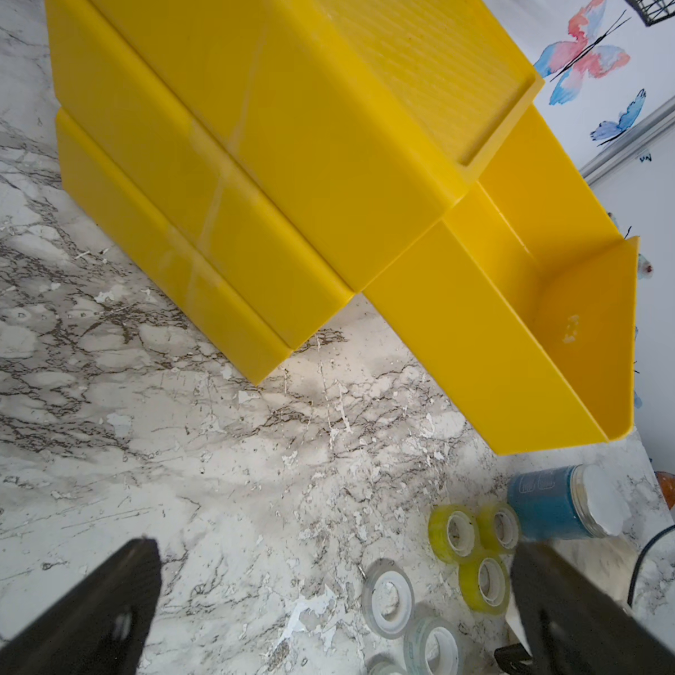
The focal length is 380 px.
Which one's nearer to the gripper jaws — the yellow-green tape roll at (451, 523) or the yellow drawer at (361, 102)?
The yellow drawer is the closer one.
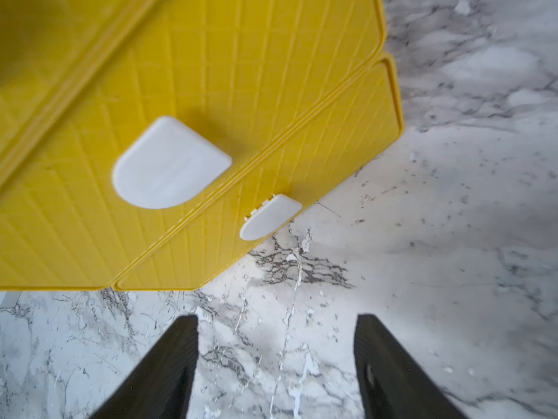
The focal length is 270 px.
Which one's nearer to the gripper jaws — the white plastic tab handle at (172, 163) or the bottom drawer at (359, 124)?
The white plastic tab handle is the closer one.
